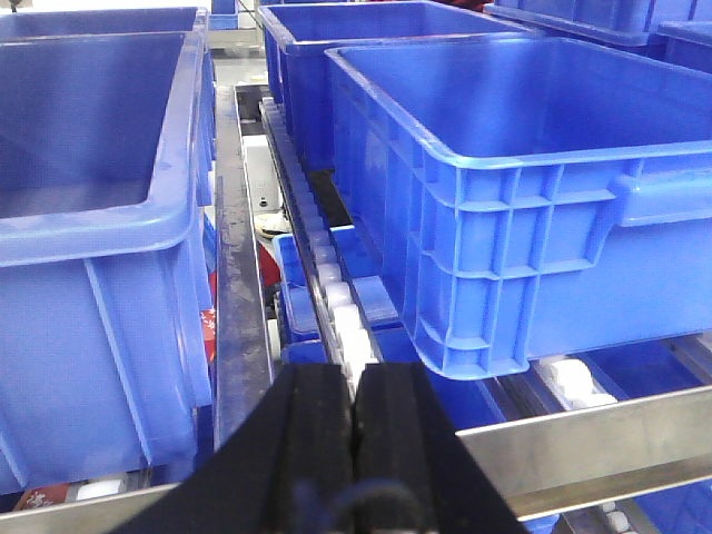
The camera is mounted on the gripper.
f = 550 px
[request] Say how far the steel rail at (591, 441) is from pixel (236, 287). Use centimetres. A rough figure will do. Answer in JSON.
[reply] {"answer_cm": 28}
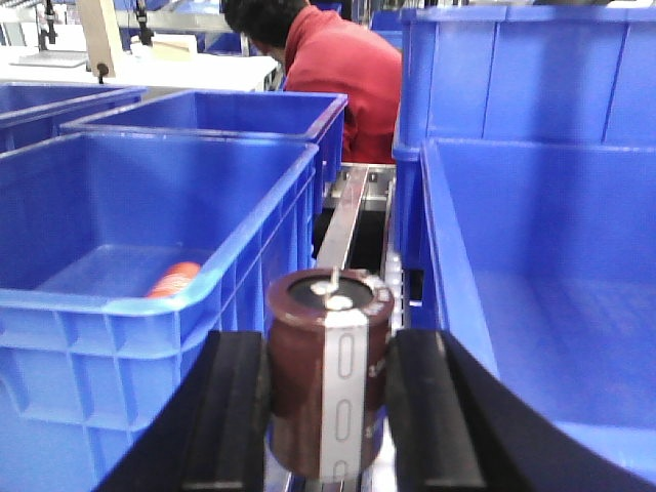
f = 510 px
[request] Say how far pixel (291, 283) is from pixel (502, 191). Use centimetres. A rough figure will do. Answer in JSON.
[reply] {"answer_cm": 53}
